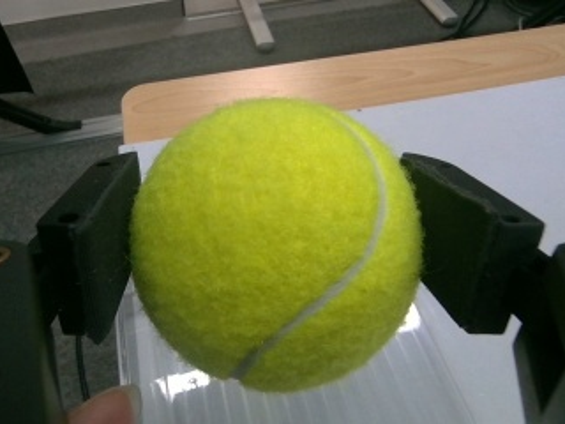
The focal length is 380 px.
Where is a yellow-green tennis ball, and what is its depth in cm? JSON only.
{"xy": [278, 242], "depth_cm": 7.7}
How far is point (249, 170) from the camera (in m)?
0.081
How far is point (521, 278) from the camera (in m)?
0.076
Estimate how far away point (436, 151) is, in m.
0.302
